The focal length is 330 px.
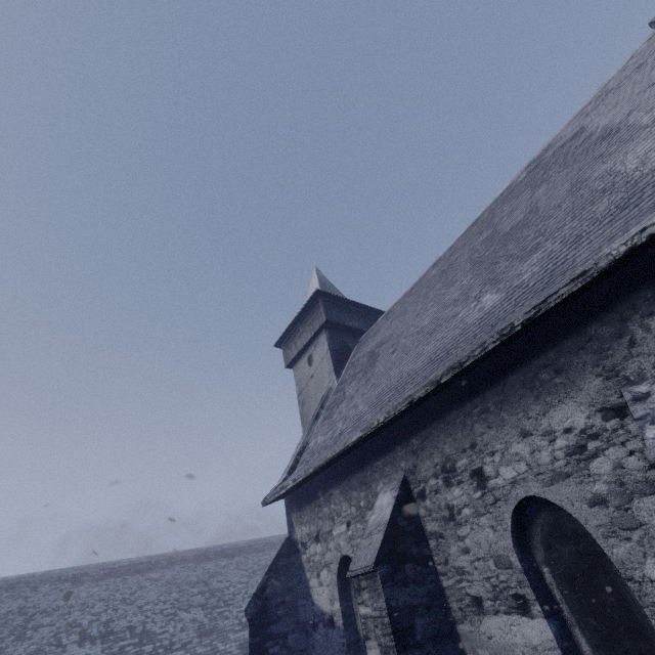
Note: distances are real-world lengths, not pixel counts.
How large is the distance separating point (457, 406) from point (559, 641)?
2894mm

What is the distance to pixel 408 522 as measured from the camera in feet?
17.8

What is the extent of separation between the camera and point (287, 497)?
937 cm

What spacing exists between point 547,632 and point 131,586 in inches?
939

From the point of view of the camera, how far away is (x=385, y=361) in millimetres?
9109

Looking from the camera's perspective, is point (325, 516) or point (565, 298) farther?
point (325, 516)

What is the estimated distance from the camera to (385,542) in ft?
16.4

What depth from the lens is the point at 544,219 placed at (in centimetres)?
624

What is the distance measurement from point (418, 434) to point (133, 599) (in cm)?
2211

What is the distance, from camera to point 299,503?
8.79 meters

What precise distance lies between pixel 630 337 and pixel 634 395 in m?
0.71

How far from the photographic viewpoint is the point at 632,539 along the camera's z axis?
11.3ft

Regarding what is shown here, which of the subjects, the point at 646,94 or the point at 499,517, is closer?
the point at 499,517

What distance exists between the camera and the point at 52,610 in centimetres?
1678

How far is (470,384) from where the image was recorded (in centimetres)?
533

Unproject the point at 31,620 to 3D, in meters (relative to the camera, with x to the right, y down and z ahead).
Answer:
(-14.50, 14.35, 16.03)

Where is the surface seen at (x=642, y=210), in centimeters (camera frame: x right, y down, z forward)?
(379, -141, 394)

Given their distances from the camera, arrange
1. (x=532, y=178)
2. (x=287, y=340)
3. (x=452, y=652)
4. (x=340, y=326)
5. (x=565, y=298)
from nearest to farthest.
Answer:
(x=565, y=298) → (x=452, y=652) → (x=532, y=178) → (x=340, y=326) → (x=287, y=340)

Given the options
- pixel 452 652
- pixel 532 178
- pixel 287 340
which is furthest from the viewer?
pixel 287 340

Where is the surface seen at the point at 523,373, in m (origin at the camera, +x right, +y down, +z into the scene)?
(2.80, 0.65, 4.67)

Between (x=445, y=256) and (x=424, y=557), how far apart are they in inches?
346

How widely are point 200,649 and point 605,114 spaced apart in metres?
25.7

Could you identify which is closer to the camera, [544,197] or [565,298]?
[565,298]
